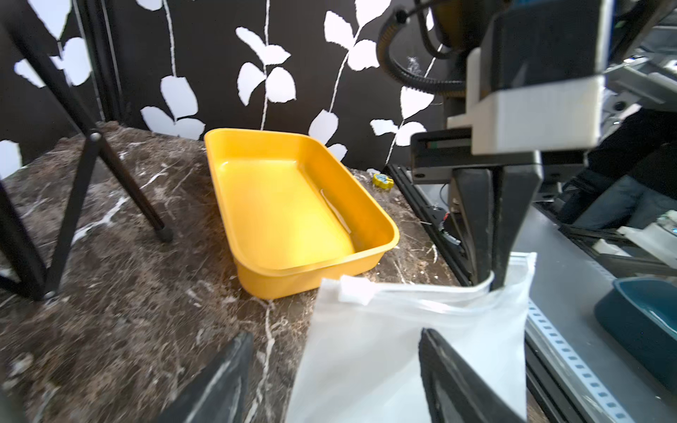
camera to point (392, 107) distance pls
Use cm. ~67.2cm
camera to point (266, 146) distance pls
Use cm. ~53.9cm
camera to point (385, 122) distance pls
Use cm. ~69.3cm
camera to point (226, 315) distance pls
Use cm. ~27.6cm
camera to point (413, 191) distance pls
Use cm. ~65.8cm
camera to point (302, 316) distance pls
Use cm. ~30.1cm
